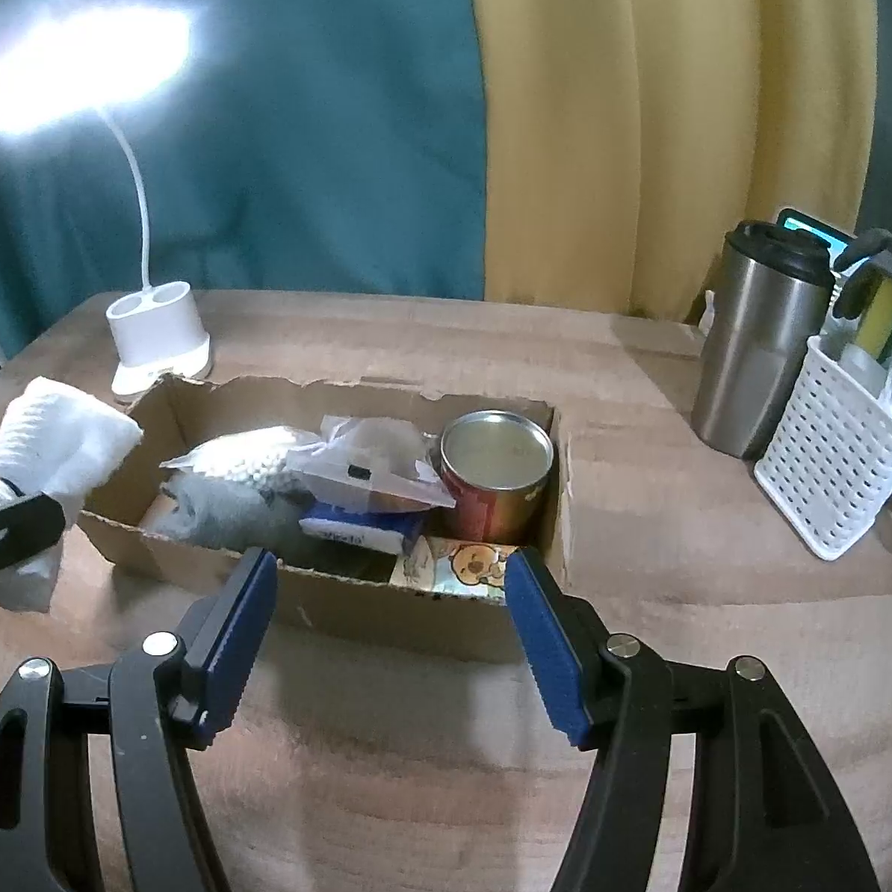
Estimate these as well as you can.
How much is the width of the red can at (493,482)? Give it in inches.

Around 2.1 in.

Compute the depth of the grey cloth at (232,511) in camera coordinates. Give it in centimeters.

Around 19.2 cm.

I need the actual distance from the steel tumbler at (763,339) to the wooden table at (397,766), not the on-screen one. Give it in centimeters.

Around 32.4 cm.

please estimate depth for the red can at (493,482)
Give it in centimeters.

Around 20.2 cm.

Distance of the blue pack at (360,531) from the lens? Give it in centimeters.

Around 21.5 cm.

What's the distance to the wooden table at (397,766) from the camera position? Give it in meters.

Around 0.165 m.

